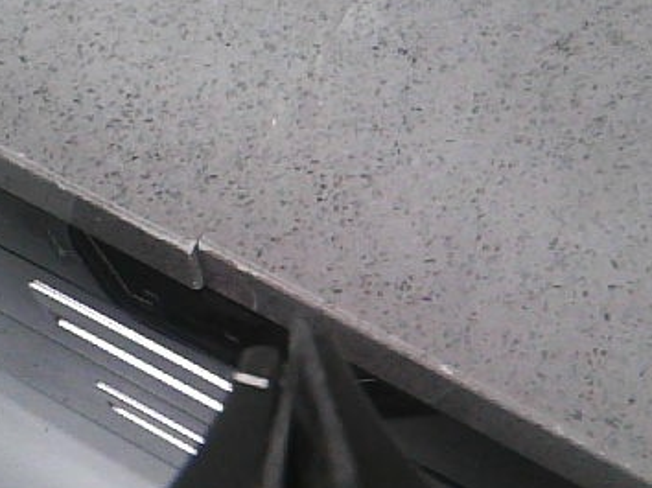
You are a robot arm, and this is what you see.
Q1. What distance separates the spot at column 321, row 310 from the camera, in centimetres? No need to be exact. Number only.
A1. 32

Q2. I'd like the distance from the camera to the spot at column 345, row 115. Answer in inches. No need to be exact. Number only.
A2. 14

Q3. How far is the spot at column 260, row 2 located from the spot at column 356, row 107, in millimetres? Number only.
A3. 63

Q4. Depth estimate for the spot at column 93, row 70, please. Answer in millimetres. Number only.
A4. 349

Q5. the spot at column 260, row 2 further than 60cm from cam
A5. no

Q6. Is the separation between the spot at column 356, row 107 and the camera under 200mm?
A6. no

